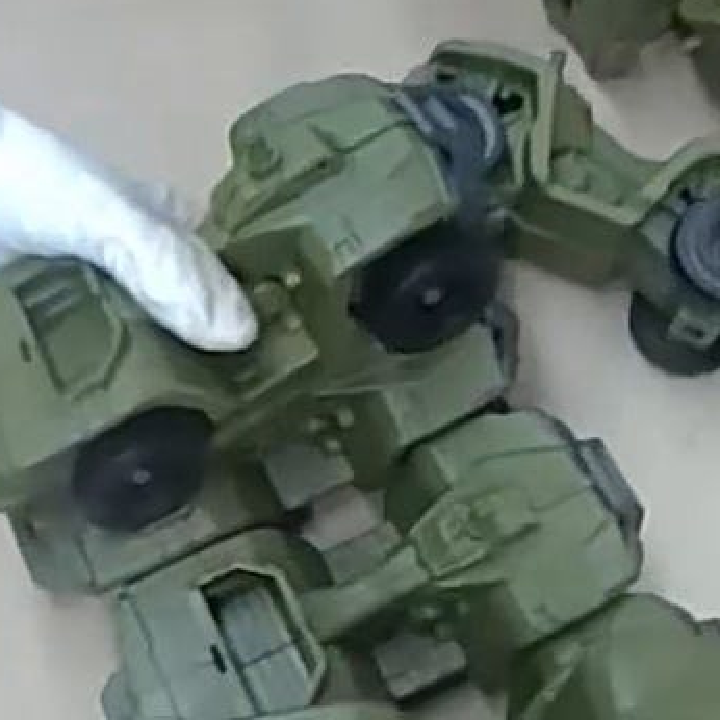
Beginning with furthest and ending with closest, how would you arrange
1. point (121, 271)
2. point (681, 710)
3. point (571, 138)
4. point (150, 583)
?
point (571, 138) → point (150, 583) → point (121, 271) → point (681, 710)

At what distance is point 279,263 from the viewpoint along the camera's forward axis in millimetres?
450

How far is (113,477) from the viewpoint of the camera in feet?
1.476

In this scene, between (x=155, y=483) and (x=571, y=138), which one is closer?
(x=155, y=483)

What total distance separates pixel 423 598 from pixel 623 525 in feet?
0.240

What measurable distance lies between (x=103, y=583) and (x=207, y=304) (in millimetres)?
114

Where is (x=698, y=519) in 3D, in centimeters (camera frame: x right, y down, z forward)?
(13.0, 6.2, 55.6)

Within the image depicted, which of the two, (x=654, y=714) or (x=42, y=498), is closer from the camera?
(x=654, y=714)

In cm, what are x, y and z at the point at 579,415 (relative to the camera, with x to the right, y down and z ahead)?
(8.4, 2.1, 54.9)

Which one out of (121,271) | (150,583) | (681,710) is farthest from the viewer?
(150,583)

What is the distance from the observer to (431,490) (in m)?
0.491

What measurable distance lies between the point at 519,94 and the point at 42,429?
0.234 meters

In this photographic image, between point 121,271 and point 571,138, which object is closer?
point 121,271

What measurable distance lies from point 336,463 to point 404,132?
140mm

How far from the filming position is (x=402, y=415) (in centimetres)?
49.1

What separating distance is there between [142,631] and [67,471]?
6.4 cm

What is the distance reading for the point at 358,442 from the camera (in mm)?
521

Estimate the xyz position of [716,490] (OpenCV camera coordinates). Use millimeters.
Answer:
(139, 51, 561)

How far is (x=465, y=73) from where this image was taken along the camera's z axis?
54.1 cm

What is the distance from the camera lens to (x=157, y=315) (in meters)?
0.427

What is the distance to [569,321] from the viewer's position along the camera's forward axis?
1.876 feet

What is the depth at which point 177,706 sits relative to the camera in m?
0.459

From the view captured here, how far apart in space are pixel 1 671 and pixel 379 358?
0.225 m
